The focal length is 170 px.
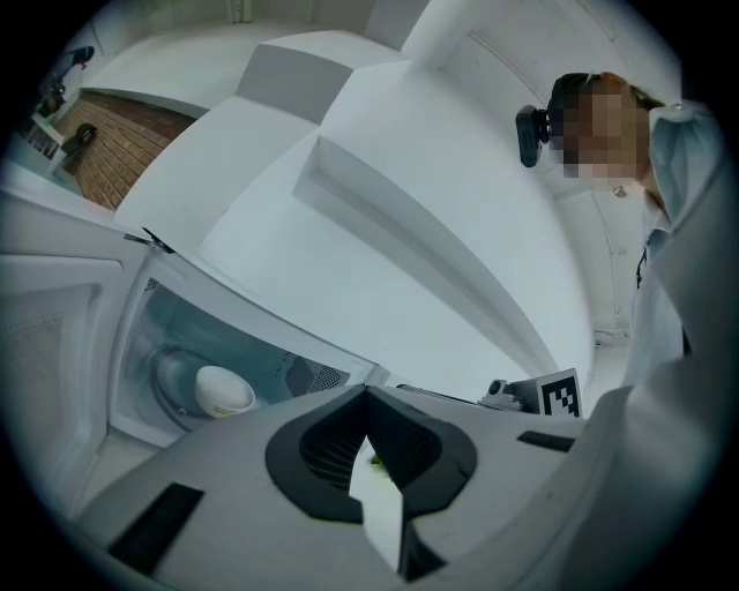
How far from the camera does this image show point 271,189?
15.77 inches

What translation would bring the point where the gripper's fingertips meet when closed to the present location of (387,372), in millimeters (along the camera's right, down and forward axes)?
(22, 73, 162)

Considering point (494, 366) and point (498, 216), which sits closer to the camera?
point (498, 216)

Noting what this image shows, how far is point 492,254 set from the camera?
59.3 centimetres

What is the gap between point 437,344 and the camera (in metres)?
0.671

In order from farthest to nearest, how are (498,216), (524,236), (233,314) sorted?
(524,236), (498,216), (233,314)

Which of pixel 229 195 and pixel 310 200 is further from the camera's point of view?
pixel 310 200

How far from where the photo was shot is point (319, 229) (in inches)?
21.49

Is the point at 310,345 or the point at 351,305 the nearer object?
the point at 310,345

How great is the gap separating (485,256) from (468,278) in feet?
0.494

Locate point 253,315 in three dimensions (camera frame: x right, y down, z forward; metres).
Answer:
(-0.117, 0.020, 0.157)

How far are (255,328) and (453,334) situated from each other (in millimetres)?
736

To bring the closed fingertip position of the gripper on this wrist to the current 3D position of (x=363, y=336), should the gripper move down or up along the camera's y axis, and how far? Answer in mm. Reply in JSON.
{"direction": "down", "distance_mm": 84}

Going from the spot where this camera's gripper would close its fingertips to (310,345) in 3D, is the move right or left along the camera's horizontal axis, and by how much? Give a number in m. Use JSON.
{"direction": "left", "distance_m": 0.081}

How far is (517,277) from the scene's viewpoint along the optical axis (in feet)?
2.137

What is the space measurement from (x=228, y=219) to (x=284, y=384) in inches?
15.73

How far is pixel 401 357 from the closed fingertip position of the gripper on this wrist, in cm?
54.5

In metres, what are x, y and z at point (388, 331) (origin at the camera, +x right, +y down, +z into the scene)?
(0.068, 0.128, 0.603)

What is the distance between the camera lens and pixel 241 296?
0.480 feet

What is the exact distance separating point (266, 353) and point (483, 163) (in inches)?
46.69

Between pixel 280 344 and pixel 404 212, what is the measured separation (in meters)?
0.561

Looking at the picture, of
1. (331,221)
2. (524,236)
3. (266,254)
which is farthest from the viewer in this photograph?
(524,236)

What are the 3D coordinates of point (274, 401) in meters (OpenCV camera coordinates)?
(-0.208, 0.233, 0.320)

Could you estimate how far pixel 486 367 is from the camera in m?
0.775

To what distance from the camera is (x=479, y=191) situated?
23.81 inches

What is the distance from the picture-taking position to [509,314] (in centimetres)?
74.7

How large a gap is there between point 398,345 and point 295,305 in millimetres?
383
